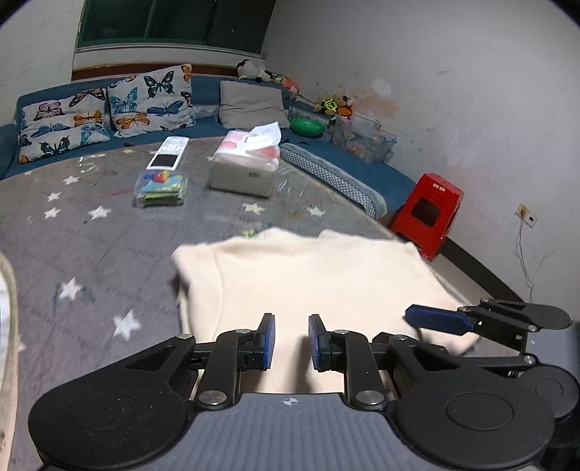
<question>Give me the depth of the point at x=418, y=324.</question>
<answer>Its depth is about 19.6 centimeters.</answer>
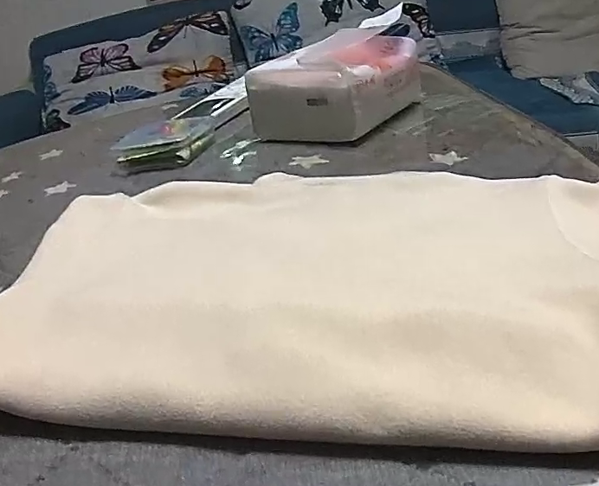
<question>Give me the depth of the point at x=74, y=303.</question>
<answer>Its depth is about 23.7 centimeters.</answer>
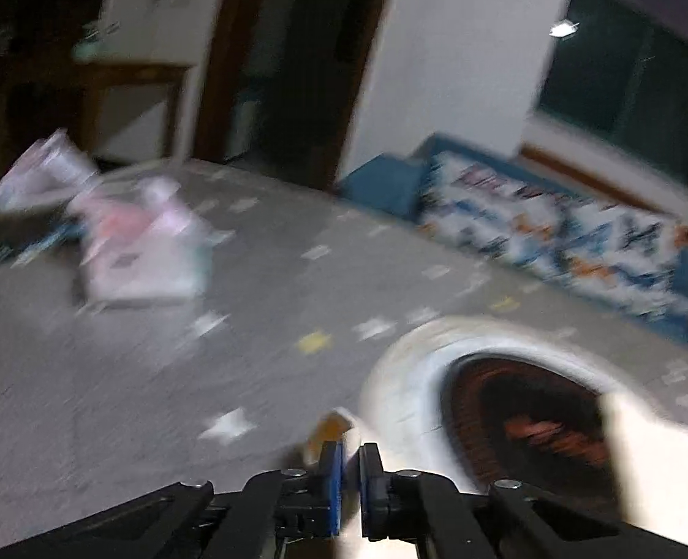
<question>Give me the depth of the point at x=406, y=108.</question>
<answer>Its depth is about 189.0 centimeters.</answer>
